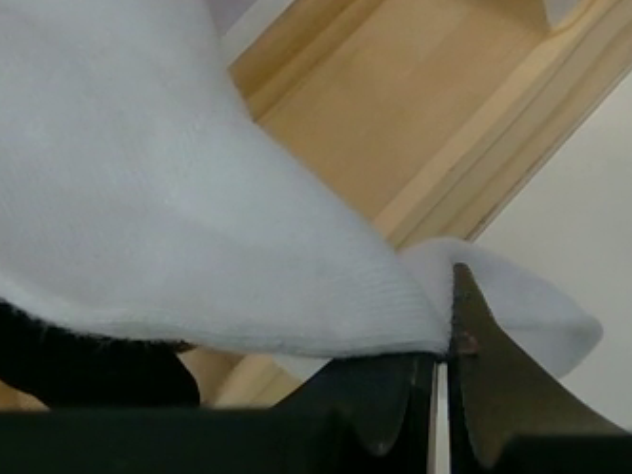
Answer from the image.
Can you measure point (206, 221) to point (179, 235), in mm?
Roughly 4 millimeters.
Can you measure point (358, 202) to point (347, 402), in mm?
Roughly 390 millimeters.
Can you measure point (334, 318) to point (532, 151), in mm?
Roughly 314 millimeters.
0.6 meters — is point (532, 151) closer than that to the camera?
yes
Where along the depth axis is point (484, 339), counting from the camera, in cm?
10.3 centimeters from the camera.
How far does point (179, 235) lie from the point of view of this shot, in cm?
Looks like 11.5 centimeters.
